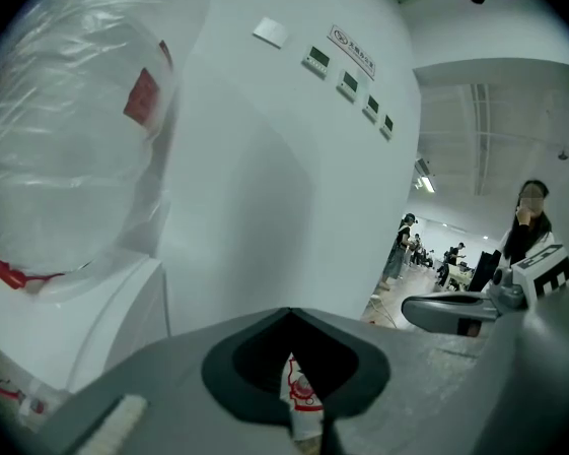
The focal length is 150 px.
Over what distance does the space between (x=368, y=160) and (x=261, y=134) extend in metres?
0.398

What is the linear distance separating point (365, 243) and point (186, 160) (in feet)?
2.160

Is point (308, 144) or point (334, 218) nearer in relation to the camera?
point (308, 144)

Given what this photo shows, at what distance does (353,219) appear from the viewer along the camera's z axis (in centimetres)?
51.8

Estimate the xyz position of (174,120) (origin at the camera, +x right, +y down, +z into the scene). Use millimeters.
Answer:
(-212, -208, 226)

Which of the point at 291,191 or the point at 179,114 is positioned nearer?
the point at 179,114

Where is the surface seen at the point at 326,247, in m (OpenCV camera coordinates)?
(0.136, 0.065, 0.487)

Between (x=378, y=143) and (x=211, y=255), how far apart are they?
2.223 ft

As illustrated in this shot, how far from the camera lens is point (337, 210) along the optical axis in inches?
18.51

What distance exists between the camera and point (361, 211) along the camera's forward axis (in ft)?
1.740

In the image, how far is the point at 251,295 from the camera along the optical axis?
0.400m

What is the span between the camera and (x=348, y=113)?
39.8 centimetres

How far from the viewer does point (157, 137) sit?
0.721 ft

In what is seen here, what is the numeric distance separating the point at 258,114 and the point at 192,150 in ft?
0.533

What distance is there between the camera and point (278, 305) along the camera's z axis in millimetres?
454

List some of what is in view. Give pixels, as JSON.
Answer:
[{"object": "red-printed container", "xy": [302, 402]}]

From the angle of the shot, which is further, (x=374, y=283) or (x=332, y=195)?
(x=374, y=283)

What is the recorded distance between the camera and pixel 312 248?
18.13 inches
